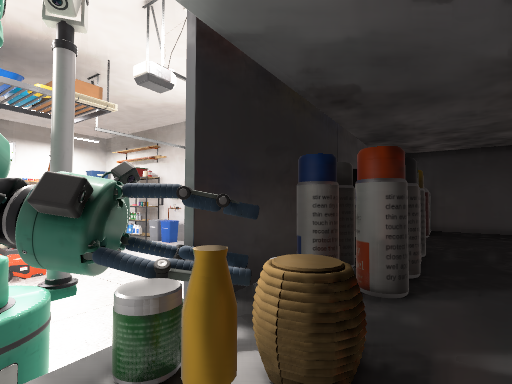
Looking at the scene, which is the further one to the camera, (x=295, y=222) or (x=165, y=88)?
(x=165, y=88)

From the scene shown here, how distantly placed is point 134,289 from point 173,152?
8.219 metres

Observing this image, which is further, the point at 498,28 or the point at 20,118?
the point at 20,118

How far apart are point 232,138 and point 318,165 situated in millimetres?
137

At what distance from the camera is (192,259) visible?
330 mm

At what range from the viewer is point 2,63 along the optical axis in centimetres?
453.1

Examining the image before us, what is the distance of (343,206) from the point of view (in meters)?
0.516

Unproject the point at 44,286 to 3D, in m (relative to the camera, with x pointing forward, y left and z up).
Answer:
(0.709, 0.537, -0.240)

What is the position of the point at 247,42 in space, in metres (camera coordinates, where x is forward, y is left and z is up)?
(0.384, 0.012, 0.205)

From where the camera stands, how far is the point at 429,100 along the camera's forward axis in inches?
23.65

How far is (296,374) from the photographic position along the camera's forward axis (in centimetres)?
17.4

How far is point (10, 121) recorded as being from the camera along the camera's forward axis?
779.2 centimetres

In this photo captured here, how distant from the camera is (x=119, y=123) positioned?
8024mm

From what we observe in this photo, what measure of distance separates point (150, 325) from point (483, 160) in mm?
1361

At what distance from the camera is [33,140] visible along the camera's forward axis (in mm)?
8226

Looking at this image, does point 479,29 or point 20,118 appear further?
point 20,118

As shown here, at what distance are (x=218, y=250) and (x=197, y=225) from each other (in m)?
0.230

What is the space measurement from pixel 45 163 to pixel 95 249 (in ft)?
33.957

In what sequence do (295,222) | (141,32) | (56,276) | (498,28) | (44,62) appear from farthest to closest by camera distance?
1. (44,62)
2. (141,32)
3. (56,276)
4. (295,222)
5. (498,28)

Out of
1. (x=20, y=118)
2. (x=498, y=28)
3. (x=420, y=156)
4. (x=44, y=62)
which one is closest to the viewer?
(x=498, y=28)

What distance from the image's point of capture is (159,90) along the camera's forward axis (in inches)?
122.76

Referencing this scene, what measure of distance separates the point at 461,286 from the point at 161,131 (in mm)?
8733

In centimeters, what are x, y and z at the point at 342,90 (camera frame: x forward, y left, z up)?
(54.8, -17.0, 19.9)
